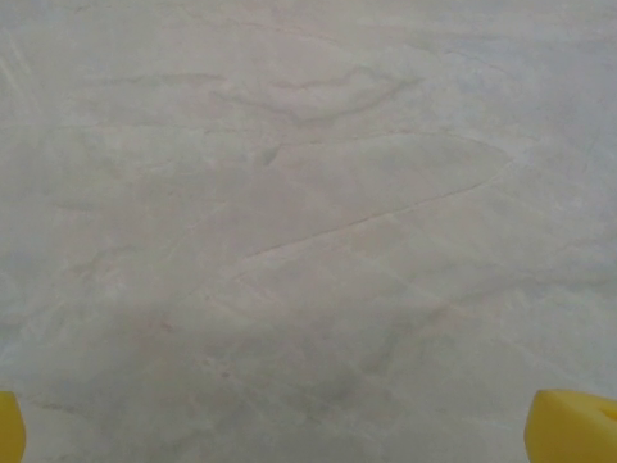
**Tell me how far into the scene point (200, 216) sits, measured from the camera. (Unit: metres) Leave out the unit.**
0.205

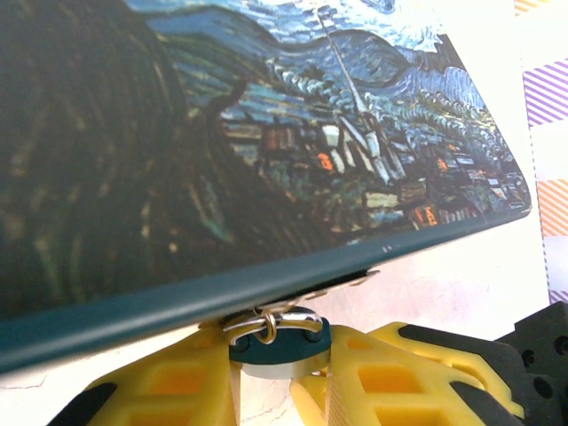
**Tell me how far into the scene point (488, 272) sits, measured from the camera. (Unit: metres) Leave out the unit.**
0.359

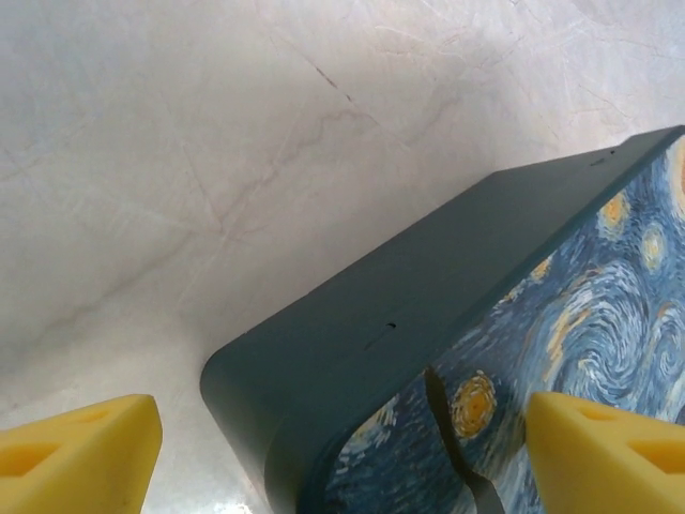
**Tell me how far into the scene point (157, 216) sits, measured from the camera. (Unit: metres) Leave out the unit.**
0.122

